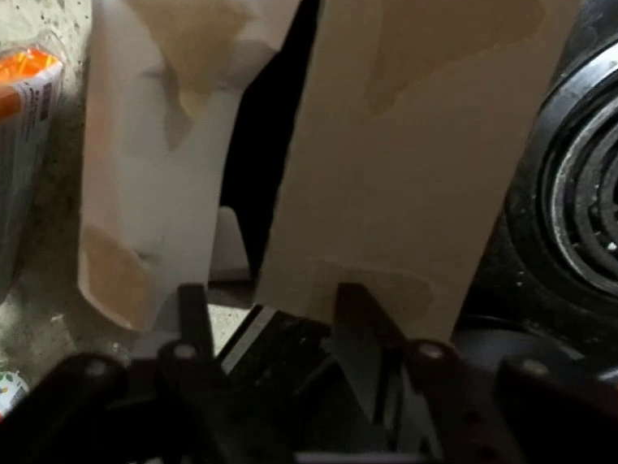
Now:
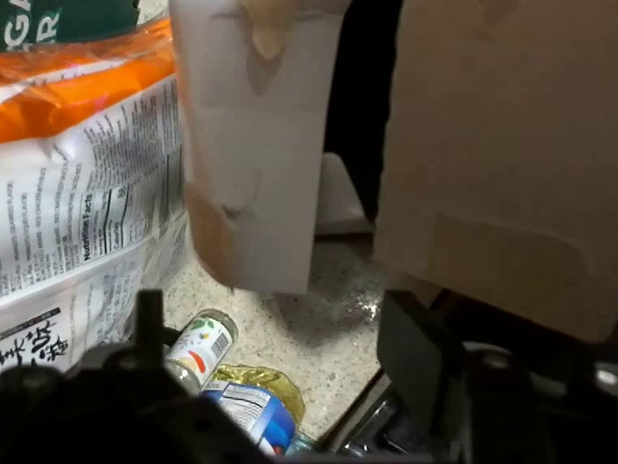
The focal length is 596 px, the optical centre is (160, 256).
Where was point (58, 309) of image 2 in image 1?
out of view
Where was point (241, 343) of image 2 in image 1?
hidden
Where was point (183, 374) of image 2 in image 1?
out of view
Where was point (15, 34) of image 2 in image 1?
out of view
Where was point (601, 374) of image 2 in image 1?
on the gripper
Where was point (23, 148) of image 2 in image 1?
out of view
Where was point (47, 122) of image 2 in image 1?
out of view
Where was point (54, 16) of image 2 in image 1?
out of view
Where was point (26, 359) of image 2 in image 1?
out of view
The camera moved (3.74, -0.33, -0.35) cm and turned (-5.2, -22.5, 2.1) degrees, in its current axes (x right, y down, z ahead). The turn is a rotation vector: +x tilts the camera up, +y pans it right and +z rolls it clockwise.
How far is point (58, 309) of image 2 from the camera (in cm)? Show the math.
In image 1: out of view, so can't triangulate
Depth by eye ≈ 37.7 cm
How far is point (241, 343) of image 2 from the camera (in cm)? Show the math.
In image 1: hidden, so can't triangulate
Depth by eye ≈ 60.6 cm
